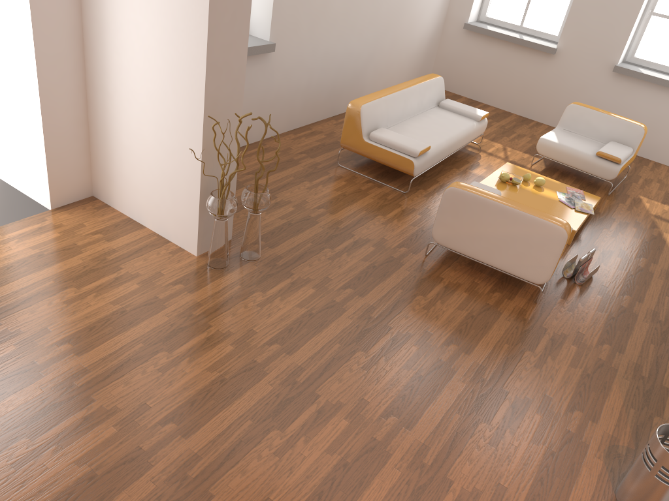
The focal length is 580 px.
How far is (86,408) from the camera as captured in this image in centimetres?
280

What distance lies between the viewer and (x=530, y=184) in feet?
18.9

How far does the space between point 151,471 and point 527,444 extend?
1.91m

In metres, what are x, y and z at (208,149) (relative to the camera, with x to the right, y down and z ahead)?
(-0.80, -0.64, 3.65)

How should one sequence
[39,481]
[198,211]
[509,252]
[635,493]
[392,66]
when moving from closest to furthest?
[39,481] → [635,493] → [198,211] → [509,252] → [392,66]

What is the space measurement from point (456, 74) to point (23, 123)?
634cm

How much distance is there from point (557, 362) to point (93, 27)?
370 cm

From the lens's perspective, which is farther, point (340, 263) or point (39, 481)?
point (340, 263)

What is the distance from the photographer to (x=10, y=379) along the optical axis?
287 centimetres

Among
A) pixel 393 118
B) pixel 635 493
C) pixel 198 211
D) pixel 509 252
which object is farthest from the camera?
pixel 393 118

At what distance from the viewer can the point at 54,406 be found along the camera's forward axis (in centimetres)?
278

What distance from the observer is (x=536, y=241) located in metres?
4.01

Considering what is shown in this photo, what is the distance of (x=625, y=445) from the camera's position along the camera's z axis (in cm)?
319

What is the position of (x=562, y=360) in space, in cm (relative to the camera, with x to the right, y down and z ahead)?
(147, 71, 373)

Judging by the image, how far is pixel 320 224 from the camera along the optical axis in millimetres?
4701

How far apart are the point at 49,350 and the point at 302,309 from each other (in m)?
1.47

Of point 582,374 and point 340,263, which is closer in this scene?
point 582,374

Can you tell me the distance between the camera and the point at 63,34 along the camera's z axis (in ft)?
12.3

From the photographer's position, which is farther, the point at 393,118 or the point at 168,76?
the point at 393,118

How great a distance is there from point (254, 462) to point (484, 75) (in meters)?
7.18

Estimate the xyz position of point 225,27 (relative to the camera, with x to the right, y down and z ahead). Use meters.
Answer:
(-0.63, -1.28, 3.33)

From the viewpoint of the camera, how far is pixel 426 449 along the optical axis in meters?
2.93

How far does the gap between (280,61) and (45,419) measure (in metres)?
4.07
